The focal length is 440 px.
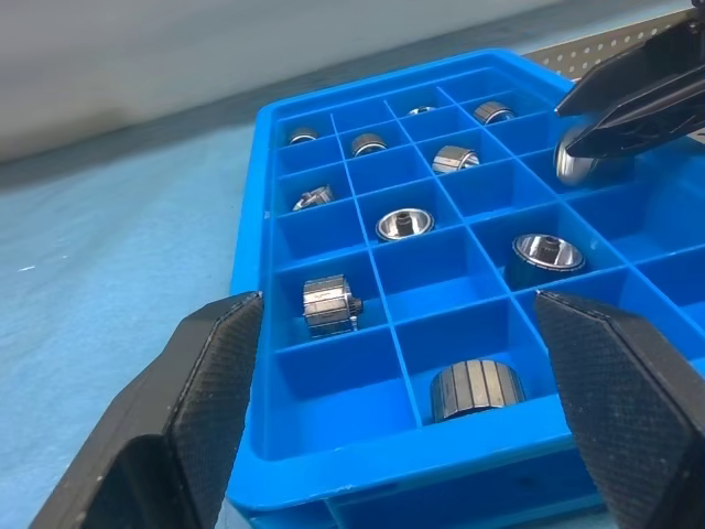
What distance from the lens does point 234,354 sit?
0.083 metres

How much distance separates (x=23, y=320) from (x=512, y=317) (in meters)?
0.346

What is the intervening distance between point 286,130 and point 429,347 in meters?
0.283

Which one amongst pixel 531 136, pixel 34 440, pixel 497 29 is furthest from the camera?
pixel 497 29

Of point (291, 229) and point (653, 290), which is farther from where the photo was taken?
point (291, 229)

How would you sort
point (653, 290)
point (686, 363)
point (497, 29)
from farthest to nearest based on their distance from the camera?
point (497, 29) > point (653, 290) > point (686, 363)

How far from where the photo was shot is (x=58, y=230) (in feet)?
1.439

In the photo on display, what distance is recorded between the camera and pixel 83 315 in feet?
1.012

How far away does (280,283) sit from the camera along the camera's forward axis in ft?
0.737

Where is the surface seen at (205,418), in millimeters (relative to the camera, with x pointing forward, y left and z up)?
(68, 24, -24)

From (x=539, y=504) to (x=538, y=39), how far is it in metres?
0.618

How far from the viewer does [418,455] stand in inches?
4.49

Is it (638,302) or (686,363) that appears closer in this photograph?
(686,363)

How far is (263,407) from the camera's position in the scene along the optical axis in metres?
0.146

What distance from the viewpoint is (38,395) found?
10.01 inches

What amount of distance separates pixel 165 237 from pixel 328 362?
0.248 meters

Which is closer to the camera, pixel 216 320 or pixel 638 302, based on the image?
pixel 216 320

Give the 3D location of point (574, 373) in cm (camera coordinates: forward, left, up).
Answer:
(8.6, -4.4, -2.1)

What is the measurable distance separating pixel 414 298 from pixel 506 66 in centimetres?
25.7

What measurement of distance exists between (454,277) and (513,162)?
3.42 inches

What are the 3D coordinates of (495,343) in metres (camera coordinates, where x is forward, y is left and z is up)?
(0.192, -0.063, -0.034)

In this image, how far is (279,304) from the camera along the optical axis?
212 millimetres

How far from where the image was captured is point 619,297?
185 mm
